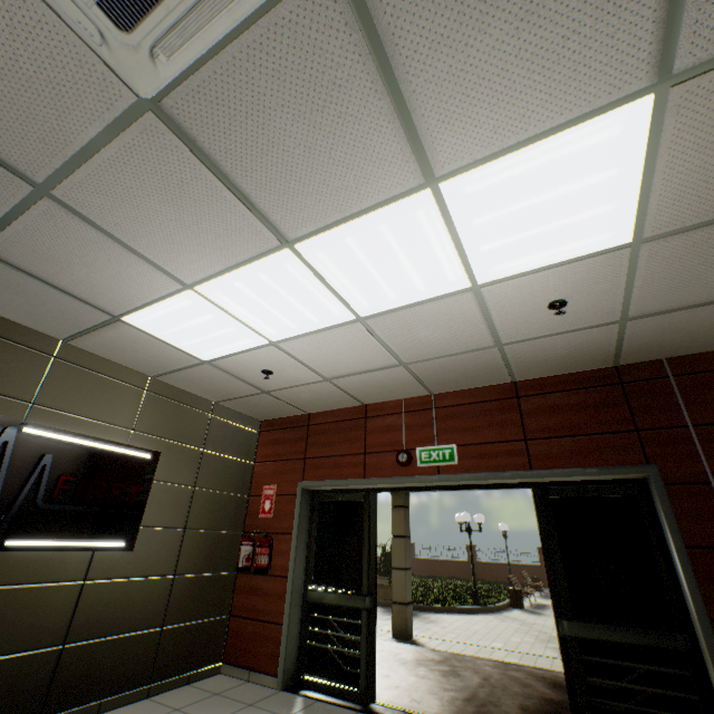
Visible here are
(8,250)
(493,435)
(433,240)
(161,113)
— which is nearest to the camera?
(161,113)

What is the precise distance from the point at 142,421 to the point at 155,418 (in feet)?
0.55

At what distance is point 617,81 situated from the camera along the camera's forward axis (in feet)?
4.90

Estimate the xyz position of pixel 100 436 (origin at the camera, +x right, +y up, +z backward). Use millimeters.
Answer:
(-2781, -866, -3877)

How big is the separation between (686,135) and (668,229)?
65cm

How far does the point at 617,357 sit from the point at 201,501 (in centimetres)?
524

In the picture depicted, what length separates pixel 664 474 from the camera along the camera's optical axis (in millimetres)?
3250

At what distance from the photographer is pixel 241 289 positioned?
2836mm

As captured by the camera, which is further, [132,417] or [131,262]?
[132,417]

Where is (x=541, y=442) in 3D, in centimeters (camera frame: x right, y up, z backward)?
(199, -92, -385)

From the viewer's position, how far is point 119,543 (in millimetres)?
3770

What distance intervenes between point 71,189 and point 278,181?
3.97 feet

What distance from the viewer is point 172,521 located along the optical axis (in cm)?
438

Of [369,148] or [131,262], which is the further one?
[131,262]

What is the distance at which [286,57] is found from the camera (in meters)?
1.46

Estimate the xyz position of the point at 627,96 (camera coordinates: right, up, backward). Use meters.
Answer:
(1.17, 1.13, -1.55)

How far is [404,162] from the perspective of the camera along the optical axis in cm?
184

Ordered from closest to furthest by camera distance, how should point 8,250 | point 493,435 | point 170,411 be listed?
point 8,250, point 493,435, point 170,411

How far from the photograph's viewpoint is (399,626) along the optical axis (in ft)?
29.2

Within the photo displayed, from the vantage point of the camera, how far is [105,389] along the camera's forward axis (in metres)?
4.01

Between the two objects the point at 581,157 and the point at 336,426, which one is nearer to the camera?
the point at 581,157

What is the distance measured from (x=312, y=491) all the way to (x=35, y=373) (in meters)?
3.55

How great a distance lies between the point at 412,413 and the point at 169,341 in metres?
3.01
